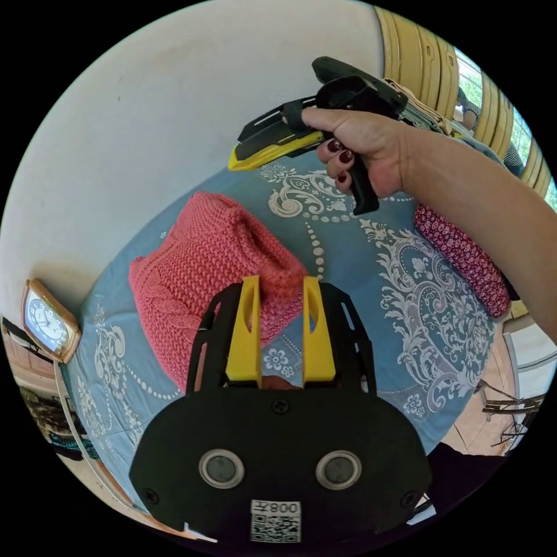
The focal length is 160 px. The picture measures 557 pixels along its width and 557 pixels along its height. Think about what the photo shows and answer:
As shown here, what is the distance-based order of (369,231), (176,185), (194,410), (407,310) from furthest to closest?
(176,185)
(369,231)
(407,310)
(194,410)

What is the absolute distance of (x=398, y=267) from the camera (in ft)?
0.922

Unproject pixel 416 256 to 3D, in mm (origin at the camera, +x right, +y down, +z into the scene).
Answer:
(298, -59, 282)

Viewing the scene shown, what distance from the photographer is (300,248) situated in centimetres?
32.6

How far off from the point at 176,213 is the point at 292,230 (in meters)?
0.384

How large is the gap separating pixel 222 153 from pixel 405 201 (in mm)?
628

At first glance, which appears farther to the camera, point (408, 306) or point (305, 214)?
point (305, 214)

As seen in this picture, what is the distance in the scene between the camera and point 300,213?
0.359m

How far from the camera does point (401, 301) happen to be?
0.258m

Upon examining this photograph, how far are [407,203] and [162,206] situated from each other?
0.800 meters

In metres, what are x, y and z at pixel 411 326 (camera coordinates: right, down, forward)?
(0.243, 0.081, 0.239)

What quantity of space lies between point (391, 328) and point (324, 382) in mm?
260

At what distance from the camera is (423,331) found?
23.1 centimetres

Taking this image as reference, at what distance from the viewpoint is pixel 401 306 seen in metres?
0.255

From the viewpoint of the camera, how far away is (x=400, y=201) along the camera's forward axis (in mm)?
344

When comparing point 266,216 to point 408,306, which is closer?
point 408,306

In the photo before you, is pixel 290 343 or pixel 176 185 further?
pixel 176 185

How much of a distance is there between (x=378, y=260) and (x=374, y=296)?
0.079 metres

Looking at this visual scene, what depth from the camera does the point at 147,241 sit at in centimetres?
40.4

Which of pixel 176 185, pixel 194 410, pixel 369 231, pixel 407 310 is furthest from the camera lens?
pixel 176 185

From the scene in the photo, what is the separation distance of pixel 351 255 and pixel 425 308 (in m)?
0.191

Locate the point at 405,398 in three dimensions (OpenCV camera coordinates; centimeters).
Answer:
(22.7, 20.9, 19.5)

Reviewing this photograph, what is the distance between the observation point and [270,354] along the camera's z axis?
0.258 m
